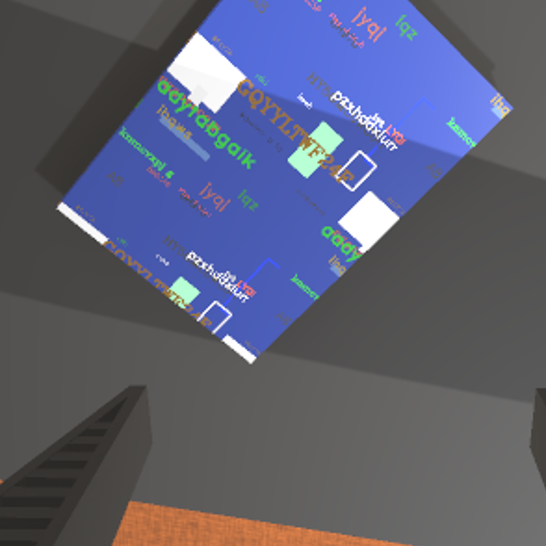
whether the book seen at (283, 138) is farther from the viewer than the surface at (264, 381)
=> no
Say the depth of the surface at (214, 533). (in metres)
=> approximately 1.270 metres
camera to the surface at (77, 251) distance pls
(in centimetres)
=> approximately 38.6 centimetres
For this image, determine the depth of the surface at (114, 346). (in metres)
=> approximately 0.406 metres
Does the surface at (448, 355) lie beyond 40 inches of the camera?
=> no
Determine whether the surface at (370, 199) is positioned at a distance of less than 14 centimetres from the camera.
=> no
